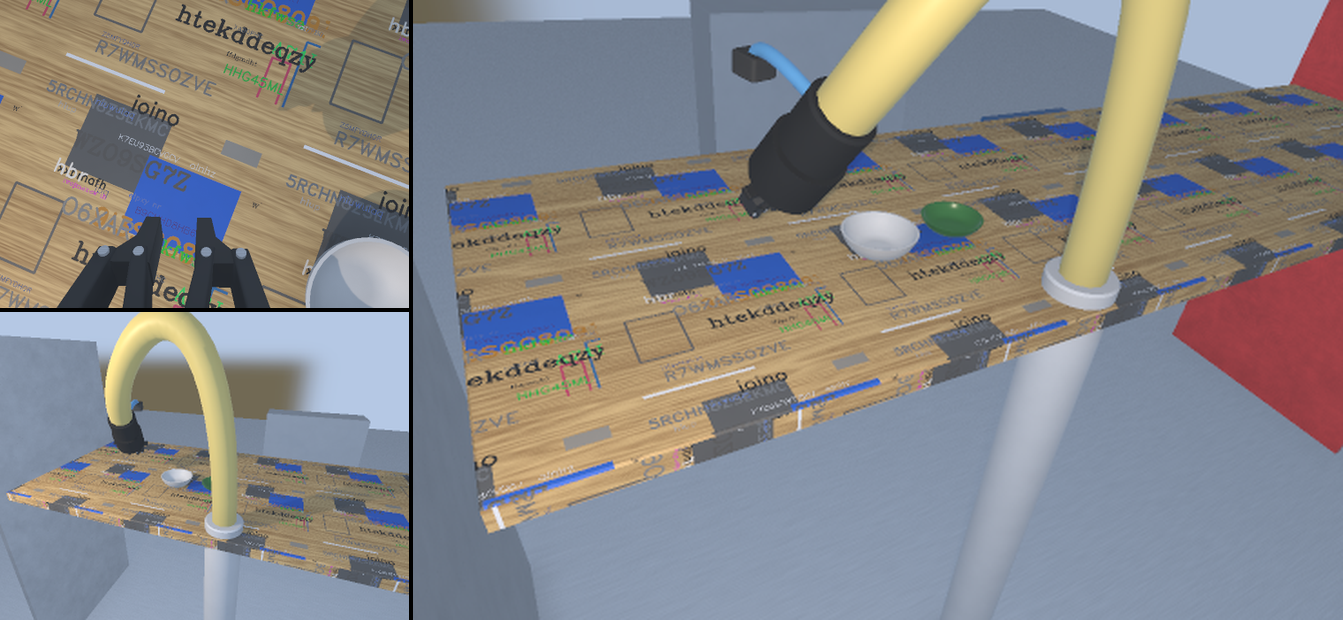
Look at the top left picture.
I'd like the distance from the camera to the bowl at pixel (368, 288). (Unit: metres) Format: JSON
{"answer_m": 0.189}
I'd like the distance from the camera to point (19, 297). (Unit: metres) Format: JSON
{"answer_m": 0.200}
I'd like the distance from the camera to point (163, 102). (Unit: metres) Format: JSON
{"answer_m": 0.217}
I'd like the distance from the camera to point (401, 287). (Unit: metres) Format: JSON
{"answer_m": 0.180}
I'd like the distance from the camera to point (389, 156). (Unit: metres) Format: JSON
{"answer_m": 0.205}
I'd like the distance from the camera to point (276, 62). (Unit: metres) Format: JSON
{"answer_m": 0.218}
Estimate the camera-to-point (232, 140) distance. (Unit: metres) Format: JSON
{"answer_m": 0.211}
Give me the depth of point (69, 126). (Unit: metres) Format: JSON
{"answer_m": 0.217}
